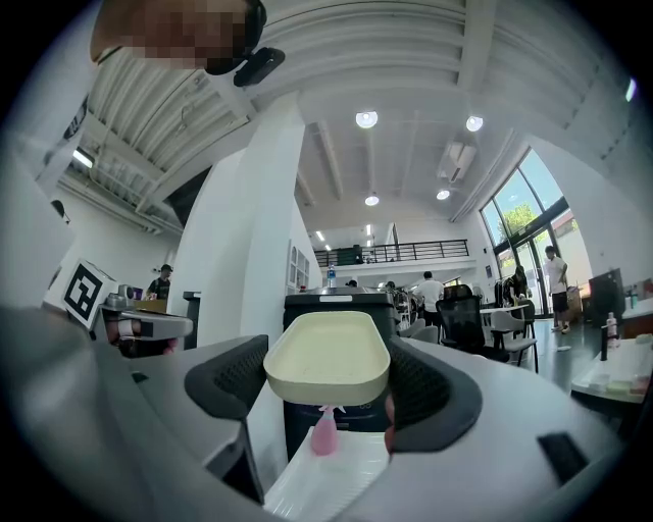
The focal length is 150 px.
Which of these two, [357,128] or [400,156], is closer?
[357,128]

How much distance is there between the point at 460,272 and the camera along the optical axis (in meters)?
5.088

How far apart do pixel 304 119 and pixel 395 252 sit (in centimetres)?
580.5

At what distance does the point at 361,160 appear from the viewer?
444.7cm

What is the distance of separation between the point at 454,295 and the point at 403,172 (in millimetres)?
4807

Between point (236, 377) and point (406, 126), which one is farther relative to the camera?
point (406, 126)

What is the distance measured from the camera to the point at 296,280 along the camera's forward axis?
7.129 ft

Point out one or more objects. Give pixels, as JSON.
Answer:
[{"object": "dish", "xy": [330, 358]}]

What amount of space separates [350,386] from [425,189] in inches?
264.84

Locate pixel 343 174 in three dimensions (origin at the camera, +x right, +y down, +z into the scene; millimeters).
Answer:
(568, -3131, 5049)

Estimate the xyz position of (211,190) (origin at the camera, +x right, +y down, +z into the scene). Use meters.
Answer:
(-1.087, -0.683, 1.174)

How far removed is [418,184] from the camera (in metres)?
4.794

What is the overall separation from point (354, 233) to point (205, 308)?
6379 millimetres

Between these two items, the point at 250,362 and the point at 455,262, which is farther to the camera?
the point at 455,262

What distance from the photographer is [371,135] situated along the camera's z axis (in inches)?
138.96

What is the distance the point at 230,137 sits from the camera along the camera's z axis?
100.0 cm

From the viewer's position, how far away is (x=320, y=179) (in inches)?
209.03

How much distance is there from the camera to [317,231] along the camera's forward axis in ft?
21.809
